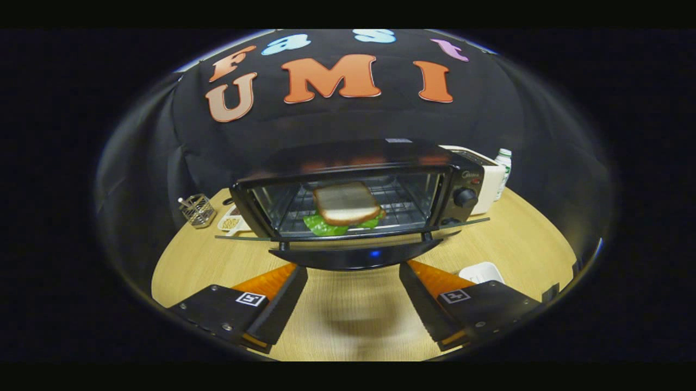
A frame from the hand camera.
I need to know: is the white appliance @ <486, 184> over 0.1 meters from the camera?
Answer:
yep
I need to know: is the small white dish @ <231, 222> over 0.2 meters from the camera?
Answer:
yep
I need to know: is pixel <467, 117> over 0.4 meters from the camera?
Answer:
yep
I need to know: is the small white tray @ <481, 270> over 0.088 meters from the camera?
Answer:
yep
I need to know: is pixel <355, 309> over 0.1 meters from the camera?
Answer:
yep
